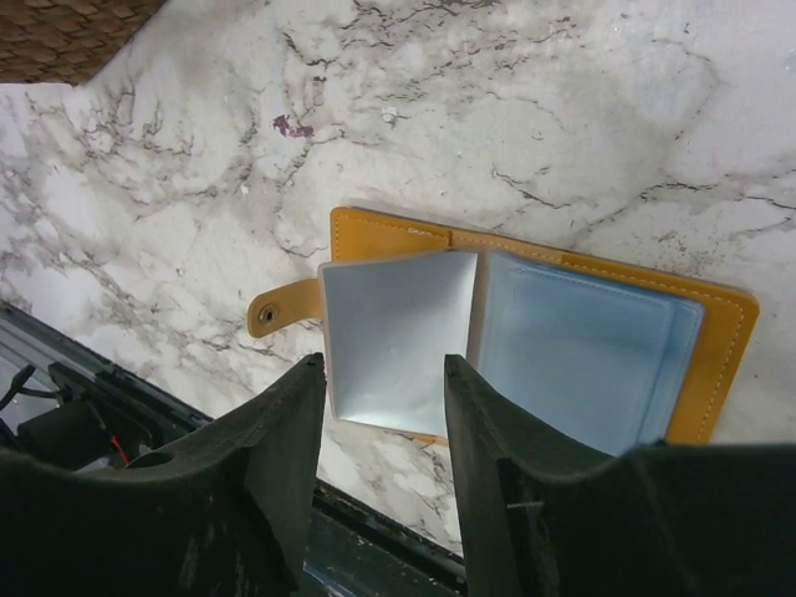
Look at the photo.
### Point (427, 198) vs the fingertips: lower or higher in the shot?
Higher.

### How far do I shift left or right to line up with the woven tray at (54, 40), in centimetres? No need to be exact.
Left 17 cm.

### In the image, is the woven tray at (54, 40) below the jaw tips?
No.

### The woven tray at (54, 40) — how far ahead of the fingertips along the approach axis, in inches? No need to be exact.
Around 7 in.

